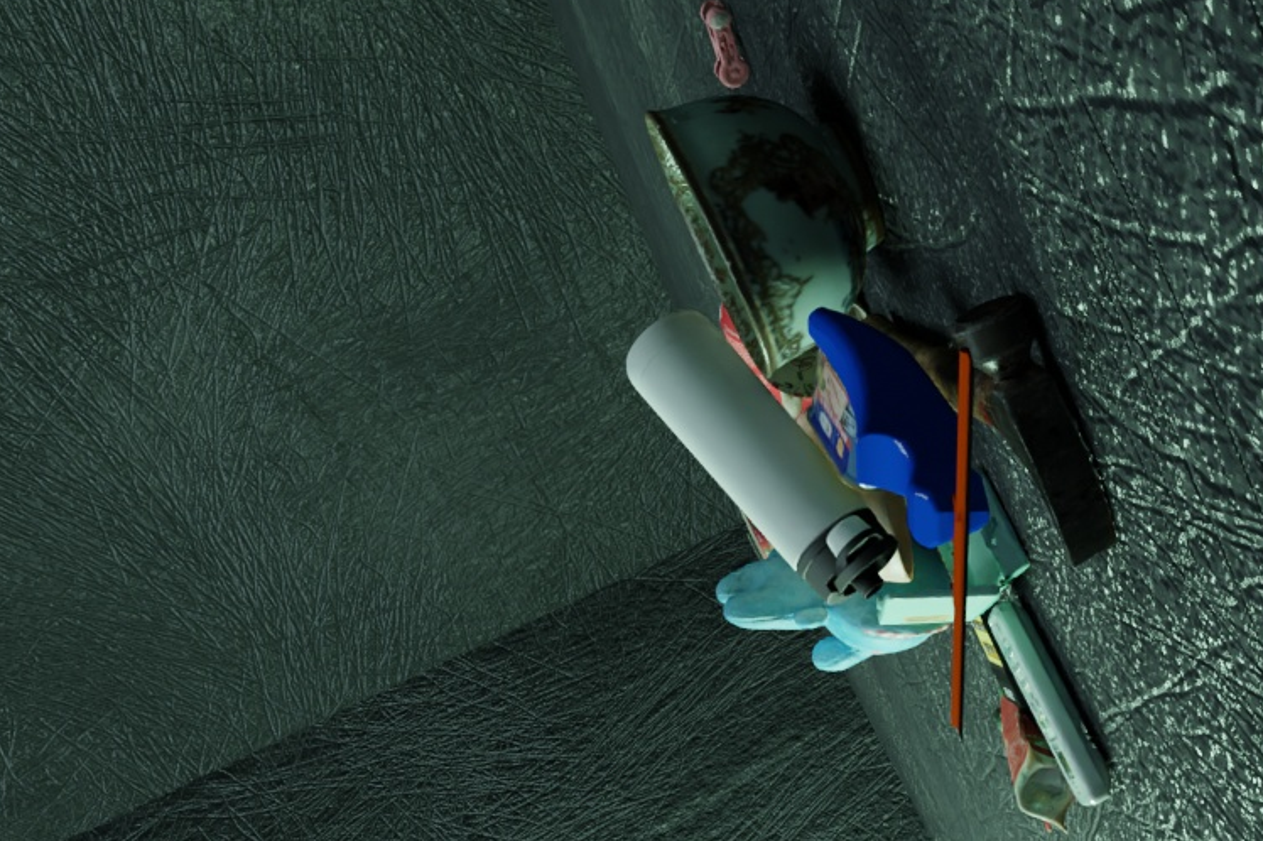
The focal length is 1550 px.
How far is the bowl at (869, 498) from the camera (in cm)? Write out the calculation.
Edges: (810, 397), (911, 580)
Actual size parallel to the image plane ≈ 15.0 cm
Size in pixels = √((911 - 810)² + (580 - 397)²) = 209 px
Depth = focal length × actual size / size in pixels = 1550 × 15.0 / 209 = 111.2 cm
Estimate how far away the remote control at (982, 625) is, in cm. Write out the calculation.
Edges: (981, 532), (1003, 690)
Actual size parallel to the image plane ≈ 11.3 cm
Size in pixels = √((1003 - 981)² + (690 - 532)²) = 160 px
Depth = focal length × actual size / size in pixels = 1550 × 11.3 / 160 = 109.5 cm
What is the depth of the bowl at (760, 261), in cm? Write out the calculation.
Edges: (675, 106), (809, 395)
Actual size parallel to the image plane ≈ 17.6 cm
Size in pixels = √((809 - 675)² + (395 - 106)²) = 319 px
Depth = focal length × actual size / size in pixels = 1550 × 17.6 / 319 = 85.5 cm
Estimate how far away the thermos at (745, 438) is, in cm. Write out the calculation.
Edges: (648, 327), (875, 591)
Actual size parallel to the image plane ≈ 22.7 cm
Size in pixels = √((875 - 648)² + (591 - 327)²) = 348 px
Depth = focal length × actual size / size in pixels = 1550 × 22.7 / 348 = 101.1 cm
